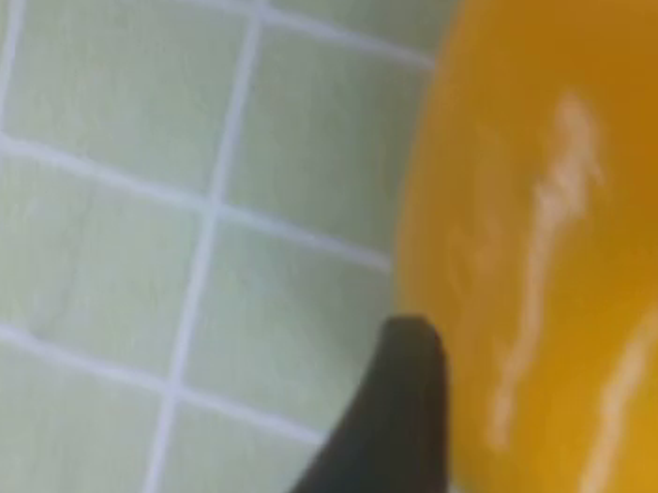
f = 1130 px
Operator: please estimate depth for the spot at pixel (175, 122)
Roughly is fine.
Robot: 23 cm
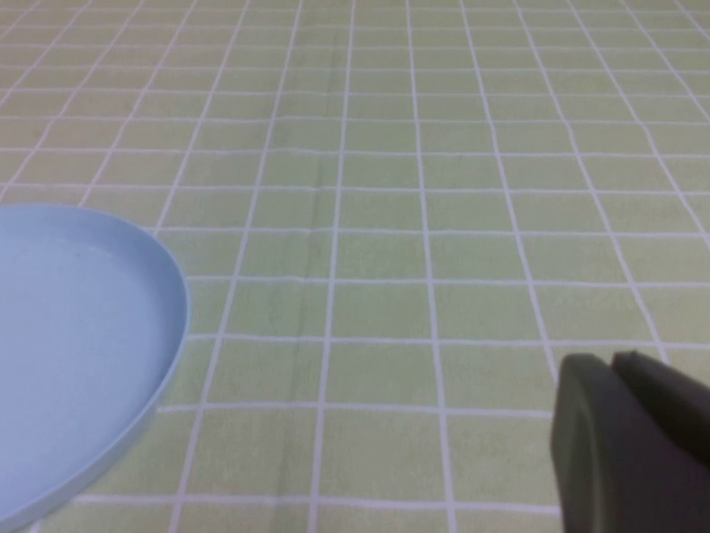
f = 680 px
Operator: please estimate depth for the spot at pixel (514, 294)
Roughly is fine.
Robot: 33 cm
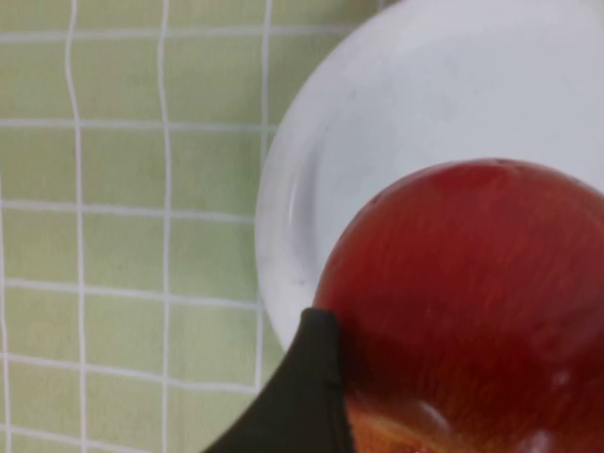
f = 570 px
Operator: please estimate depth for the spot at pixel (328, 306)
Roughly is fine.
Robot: 11 cm
